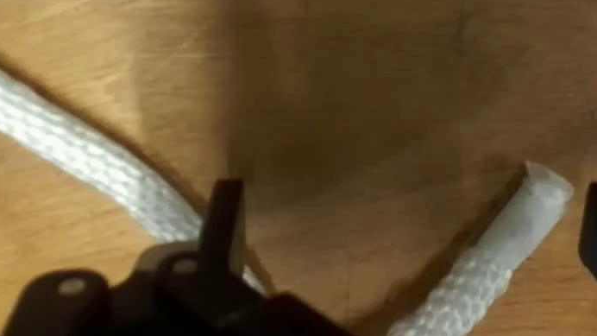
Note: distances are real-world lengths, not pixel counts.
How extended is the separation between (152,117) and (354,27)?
6.0 cm

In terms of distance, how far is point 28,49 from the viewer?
166 millimetres

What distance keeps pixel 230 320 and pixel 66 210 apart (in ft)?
0.341

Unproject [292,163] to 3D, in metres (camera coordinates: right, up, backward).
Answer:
(-0.002, 0.001, -0.180)

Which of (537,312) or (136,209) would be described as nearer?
(136,209)

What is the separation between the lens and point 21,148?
175 mm

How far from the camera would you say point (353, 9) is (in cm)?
16.5

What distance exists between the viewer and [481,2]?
0.166 m

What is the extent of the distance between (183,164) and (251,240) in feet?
0.099

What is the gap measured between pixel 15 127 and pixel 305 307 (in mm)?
108

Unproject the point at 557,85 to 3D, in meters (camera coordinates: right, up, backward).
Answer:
(0.072, 0.023, -0.175)

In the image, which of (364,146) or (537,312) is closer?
(364,146)

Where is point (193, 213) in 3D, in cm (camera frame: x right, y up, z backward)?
(-3.0, -1.3, -18.0)

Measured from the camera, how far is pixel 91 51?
0.167 m

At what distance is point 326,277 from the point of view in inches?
7.57

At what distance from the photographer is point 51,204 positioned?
18.2 cm

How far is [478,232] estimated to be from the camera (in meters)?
0.189

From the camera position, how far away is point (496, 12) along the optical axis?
0.167 metres

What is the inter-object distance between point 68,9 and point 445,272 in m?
0.131

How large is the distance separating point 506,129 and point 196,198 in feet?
0.296

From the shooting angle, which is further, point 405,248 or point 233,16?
point 405,248
